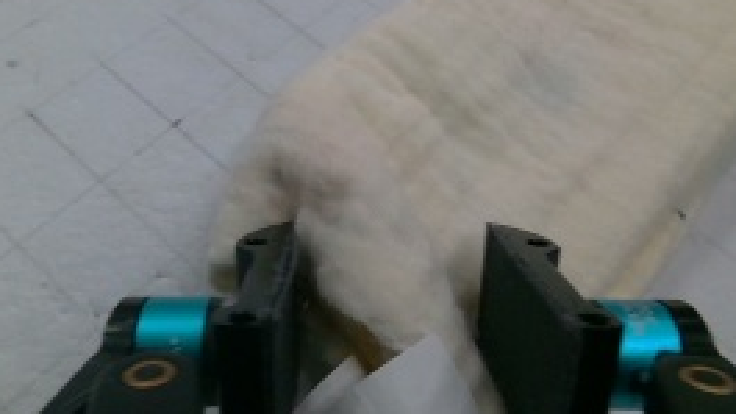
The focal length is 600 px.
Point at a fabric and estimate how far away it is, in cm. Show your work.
Position in the image: (534, 104)
Edges: (341, 49), (679, 236)
Size in the image = √((679 − 341)² + (236 − 49)²) = 386 px
Physical size ≈ 7.7 cm
Depth = focal length × physical size ÷ size in the image = 600 × 7.7 ÷ 386 = 12.0 cm
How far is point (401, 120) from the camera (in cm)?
11.3
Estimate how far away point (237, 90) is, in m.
0.134
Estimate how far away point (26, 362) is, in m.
0.104
